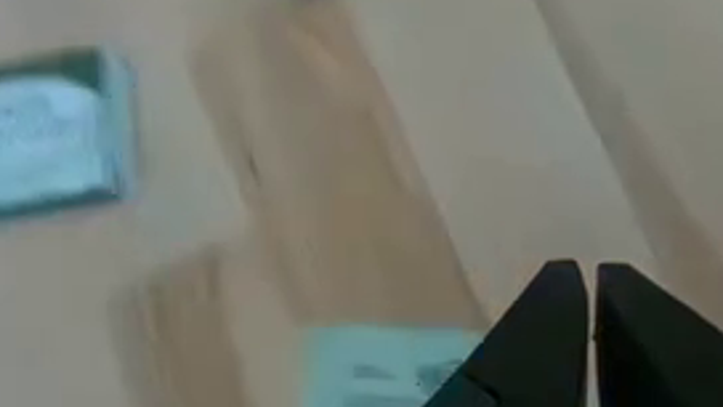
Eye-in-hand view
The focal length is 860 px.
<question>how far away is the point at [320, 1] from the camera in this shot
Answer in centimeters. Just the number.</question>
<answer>22</answer>
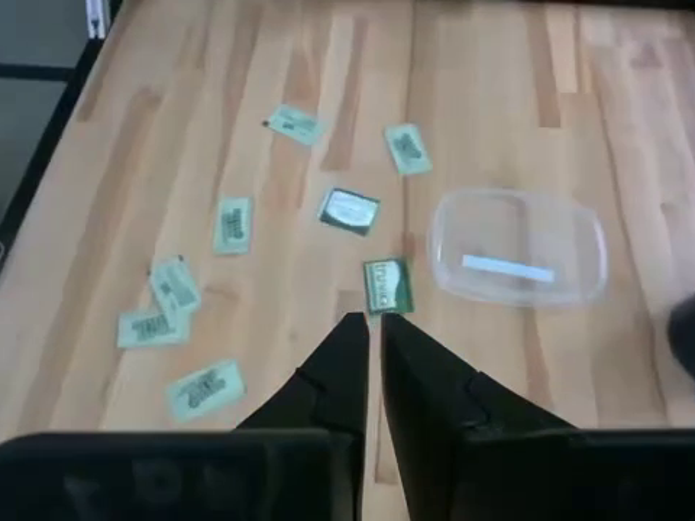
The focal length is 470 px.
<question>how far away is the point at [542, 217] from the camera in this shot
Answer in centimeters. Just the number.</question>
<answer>46</answer>
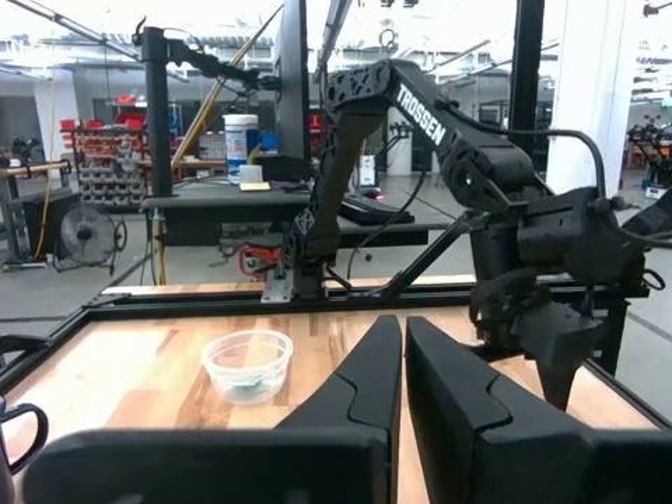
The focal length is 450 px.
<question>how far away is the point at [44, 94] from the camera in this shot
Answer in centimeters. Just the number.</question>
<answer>473</answer>
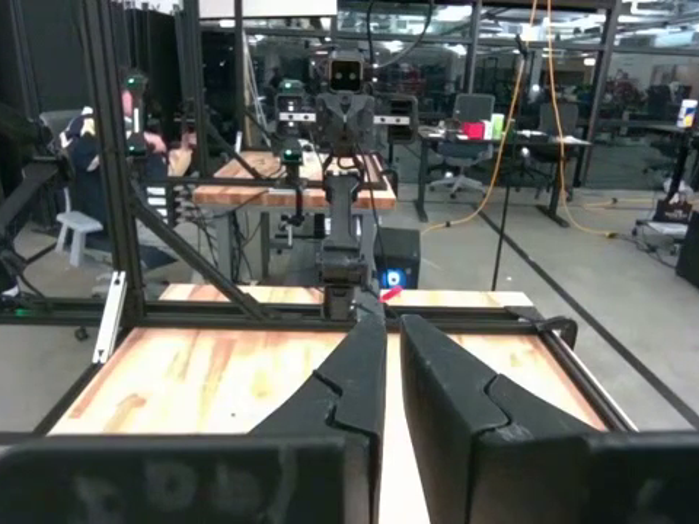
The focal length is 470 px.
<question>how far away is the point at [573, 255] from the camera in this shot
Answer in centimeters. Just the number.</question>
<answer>372</answer>
